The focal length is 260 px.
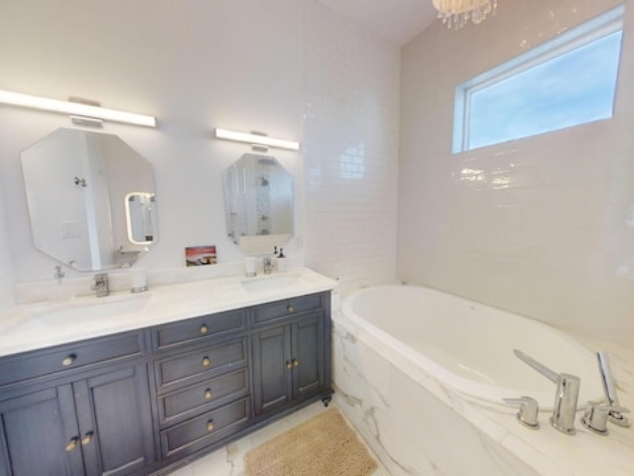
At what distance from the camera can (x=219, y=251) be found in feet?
6.14

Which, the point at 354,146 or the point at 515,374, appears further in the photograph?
the point at 354,146

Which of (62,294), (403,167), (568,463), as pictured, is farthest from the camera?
(403,167)

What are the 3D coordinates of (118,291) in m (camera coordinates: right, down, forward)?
(-1.17, 0.32, 1.59)

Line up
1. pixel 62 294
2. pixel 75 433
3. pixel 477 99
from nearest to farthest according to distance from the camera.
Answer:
pixel 75 433, pixel 62 294, pixel 477 99

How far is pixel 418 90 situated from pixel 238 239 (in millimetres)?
2095

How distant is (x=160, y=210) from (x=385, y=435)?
1856mm

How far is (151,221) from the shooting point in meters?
1.66

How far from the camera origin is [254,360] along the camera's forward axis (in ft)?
4.94

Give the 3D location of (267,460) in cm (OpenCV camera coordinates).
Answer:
(-26, 121, 141)

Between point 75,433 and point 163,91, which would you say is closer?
point 75,433

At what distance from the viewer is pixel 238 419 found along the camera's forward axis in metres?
1.48

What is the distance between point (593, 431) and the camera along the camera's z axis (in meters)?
0.85

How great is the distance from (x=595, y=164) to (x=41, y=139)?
9.81ft

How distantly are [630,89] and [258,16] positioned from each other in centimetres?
226

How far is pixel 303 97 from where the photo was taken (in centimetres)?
206

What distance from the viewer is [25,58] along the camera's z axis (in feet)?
4.42

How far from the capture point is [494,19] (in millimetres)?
1747

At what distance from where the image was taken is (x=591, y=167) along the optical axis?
1.38 meters

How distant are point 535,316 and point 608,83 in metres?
1.44

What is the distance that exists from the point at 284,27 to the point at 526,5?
1635 mm

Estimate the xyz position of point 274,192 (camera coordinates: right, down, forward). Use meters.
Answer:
(-0.32, -0.36, 2.05)

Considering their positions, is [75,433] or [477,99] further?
[477,99]
